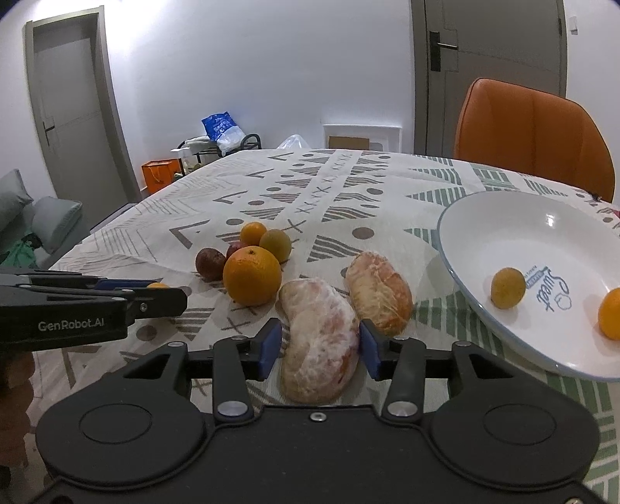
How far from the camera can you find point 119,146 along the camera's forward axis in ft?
6.497

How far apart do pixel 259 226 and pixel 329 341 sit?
0.142 meters

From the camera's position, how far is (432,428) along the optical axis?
0.048 m

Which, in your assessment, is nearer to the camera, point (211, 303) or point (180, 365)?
point (180, 365)

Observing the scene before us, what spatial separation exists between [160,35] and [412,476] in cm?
258.6

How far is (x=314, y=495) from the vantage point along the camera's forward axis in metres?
0.034

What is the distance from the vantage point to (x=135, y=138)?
2.103 metres

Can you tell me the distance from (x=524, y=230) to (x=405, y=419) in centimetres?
24.1

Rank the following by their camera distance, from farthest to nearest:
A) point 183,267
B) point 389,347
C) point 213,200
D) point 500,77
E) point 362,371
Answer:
point 500,77
point 213,200
point 183,267
point 362,371
point 389,347

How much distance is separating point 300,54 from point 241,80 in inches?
17.57

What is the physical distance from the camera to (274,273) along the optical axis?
0.187 m

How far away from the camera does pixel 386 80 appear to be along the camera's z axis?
1330 millimetres

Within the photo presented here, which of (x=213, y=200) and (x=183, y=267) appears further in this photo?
(x=213, y=200)

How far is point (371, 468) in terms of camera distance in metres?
0.040

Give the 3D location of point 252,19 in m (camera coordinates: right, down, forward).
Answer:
(-0.407, -1.461, 1.308)

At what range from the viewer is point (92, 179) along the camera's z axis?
6.218ft

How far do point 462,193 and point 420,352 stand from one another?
0.904 ft

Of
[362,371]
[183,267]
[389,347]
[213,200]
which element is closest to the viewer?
[389,347]

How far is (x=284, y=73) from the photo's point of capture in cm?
148.9

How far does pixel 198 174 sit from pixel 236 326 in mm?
361

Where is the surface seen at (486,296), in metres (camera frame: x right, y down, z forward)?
(0.114, 0.028, 0.171)

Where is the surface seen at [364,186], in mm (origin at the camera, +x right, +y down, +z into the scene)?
(54, -82, 330)

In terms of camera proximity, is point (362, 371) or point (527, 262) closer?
point (362, 371)
